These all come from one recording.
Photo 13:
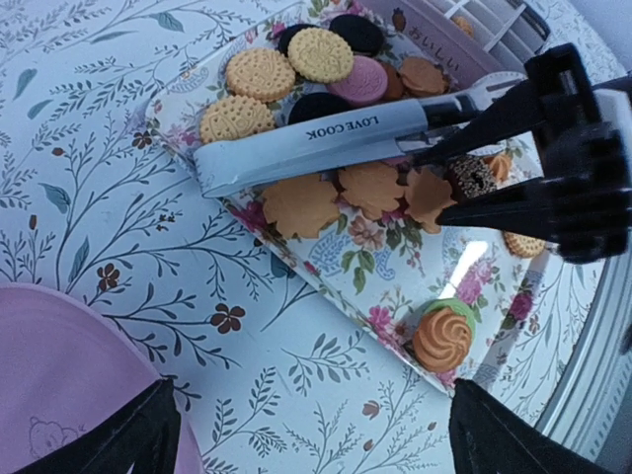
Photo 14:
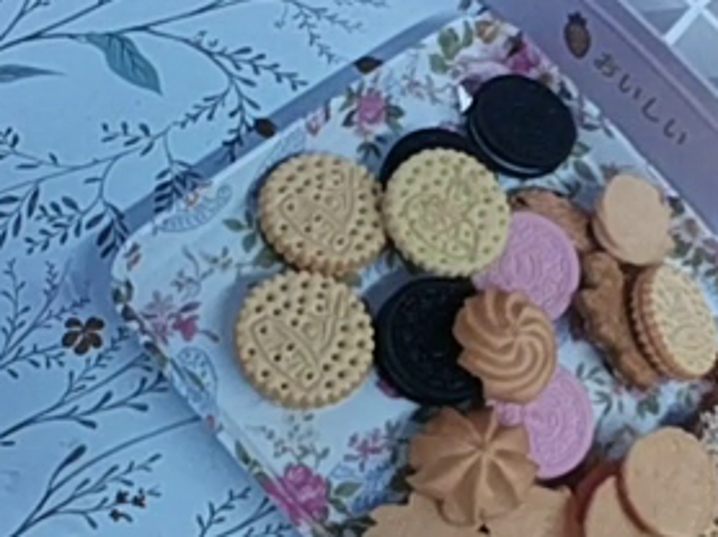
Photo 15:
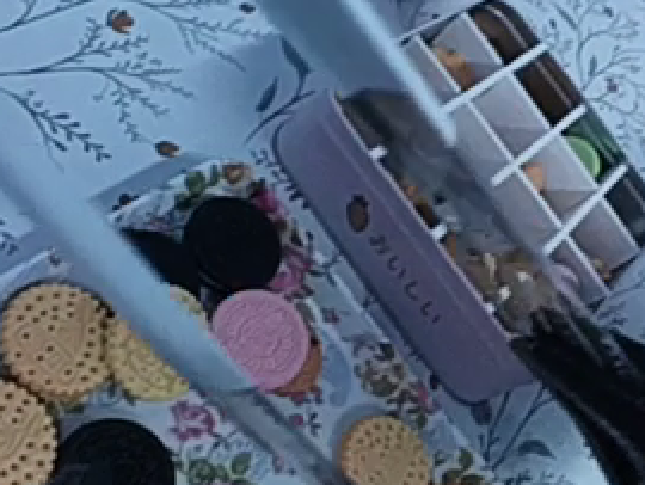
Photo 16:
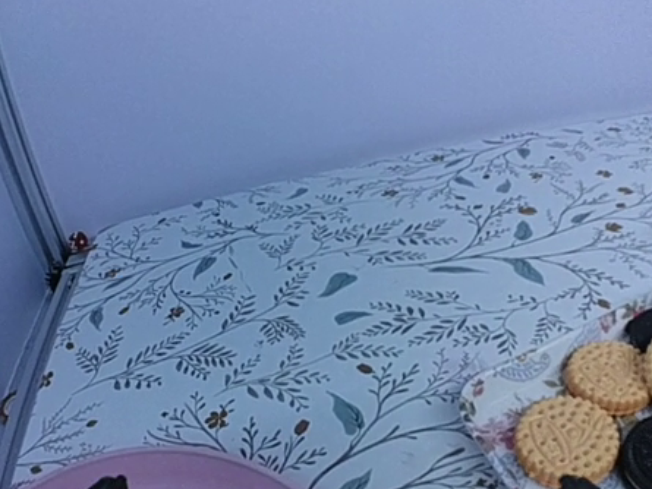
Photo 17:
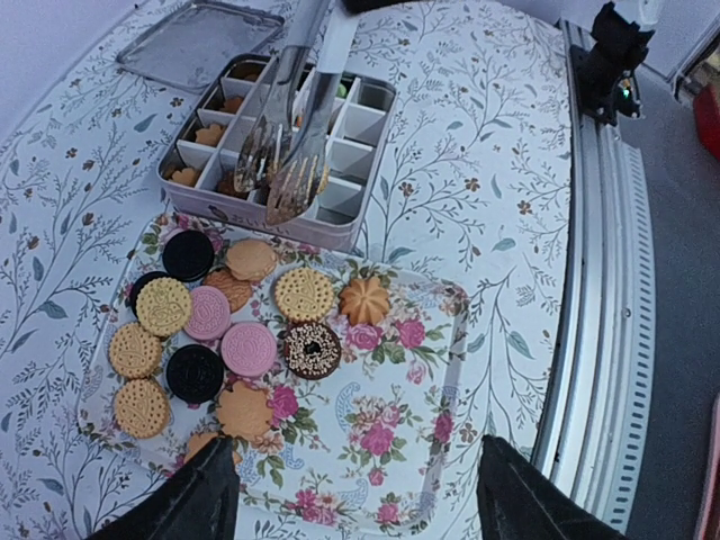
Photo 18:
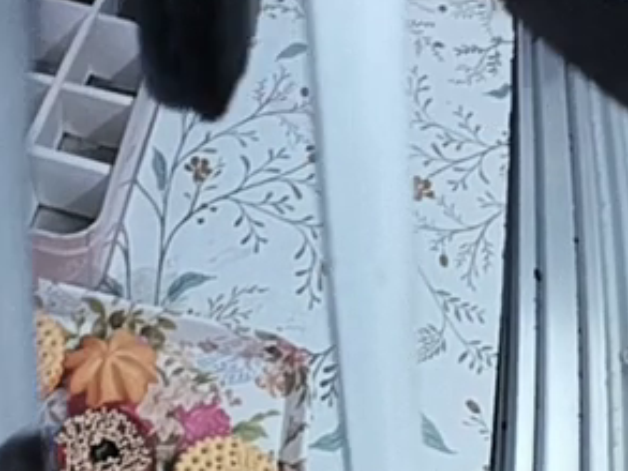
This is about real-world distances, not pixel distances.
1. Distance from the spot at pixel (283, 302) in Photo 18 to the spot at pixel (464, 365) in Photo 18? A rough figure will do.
It comes to 0.10m.
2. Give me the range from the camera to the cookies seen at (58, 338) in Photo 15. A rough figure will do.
I'd say 0.31m.
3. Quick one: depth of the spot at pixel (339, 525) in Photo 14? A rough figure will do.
The camera is 0.28m from the spot at pixel (339, 525) in Photo 14.
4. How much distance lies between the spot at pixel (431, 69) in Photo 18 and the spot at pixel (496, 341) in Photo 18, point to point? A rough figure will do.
Around 0.20m.
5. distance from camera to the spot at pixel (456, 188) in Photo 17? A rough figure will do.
Its depth is about 0.38m.
